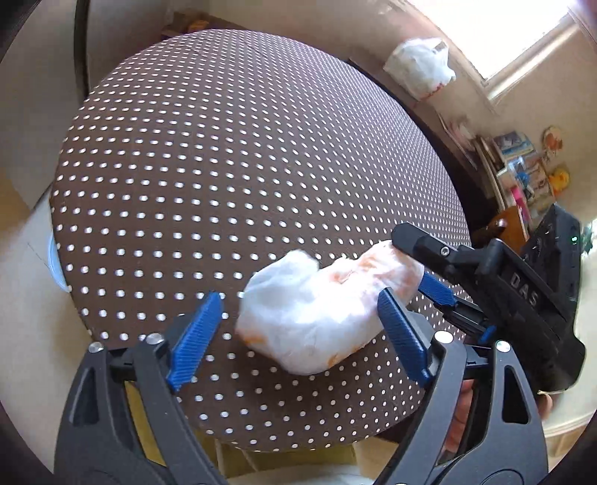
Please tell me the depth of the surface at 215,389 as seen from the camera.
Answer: 9.3 cm
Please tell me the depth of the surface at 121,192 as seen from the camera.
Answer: 10.3 cm
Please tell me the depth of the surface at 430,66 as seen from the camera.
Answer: 66.7 cm
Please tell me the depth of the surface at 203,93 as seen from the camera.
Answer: 16.4 cm
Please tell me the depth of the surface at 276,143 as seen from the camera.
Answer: 17.8 cm
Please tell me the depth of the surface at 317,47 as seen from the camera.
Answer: 89.8 cm
